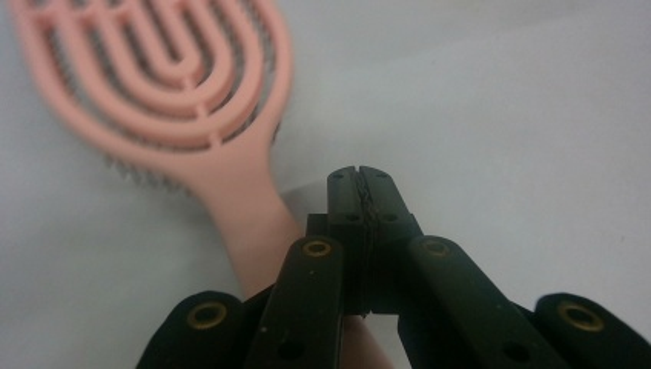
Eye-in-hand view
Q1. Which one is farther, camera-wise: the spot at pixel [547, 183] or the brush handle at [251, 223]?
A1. the spot at pixel [547, 183]

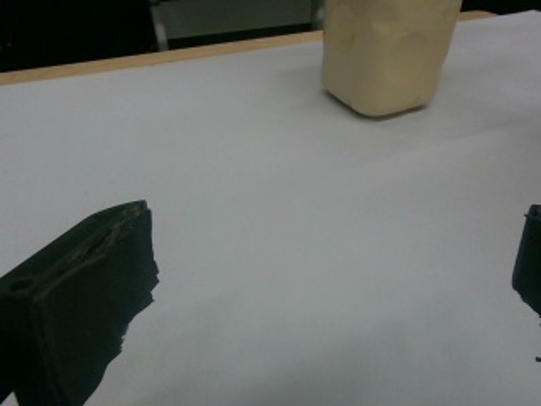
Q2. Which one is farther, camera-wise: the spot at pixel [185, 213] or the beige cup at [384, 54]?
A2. the beige cup at [384, 54]

